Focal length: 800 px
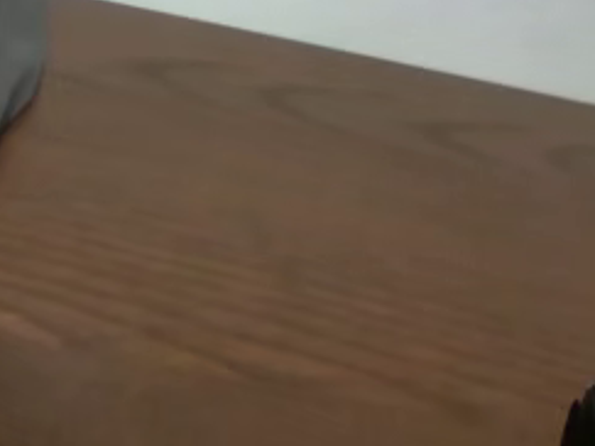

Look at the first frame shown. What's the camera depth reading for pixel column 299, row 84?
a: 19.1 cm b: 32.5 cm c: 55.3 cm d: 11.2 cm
c: 55.3 cm

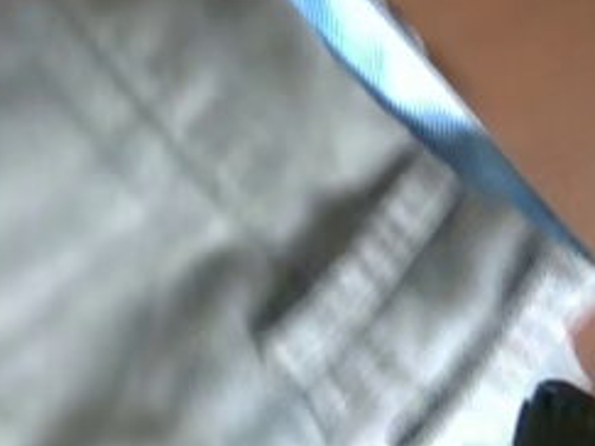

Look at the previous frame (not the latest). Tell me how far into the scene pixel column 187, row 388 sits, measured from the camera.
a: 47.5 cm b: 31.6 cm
b: 31.6 cm

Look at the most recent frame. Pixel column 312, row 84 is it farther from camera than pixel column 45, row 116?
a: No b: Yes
b: Yes

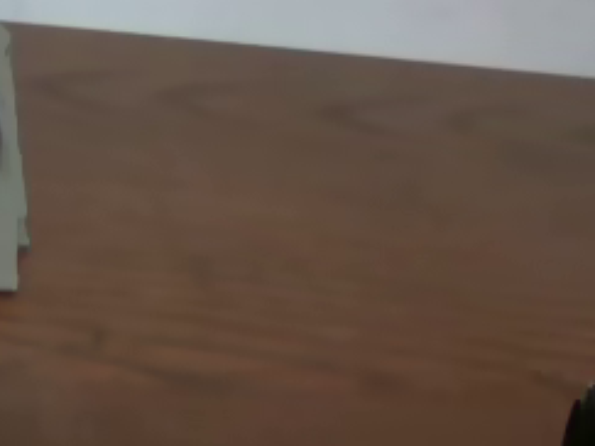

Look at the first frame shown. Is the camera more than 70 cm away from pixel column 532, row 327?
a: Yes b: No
b: No

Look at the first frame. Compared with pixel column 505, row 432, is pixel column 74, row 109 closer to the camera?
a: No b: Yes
a: No

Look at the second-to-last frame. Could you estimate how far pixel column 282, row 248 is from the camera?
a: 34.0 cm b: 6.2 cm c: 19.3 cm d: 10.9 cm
c: 19.3 cm

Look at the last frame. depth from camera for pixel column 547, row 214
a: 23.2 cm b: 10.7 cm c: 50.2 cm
c: 50.2 cm

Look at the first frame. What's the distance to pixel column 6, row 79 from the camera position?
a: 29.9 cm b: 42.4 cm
b: 42.4 cm

